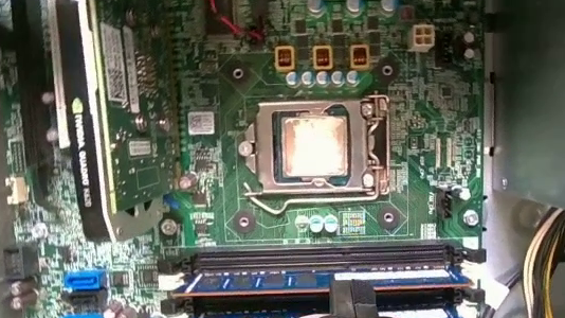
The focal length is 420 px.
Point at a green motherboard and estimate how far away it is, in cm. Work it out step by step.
Location: (281, 84)
Endpoints: (5, 131), (481, 131)
Size in pixels = 481 − 5 = 476 px
Real size ≈ 24.3 cm
Distance from the camera = focal length × real size / size in pixels = 420 × 24.3 / 476 = 21.4 cm
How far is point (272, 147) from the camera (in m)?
0.209
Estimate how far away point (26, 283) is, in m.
0.212
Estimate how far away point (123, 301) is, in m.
0.221
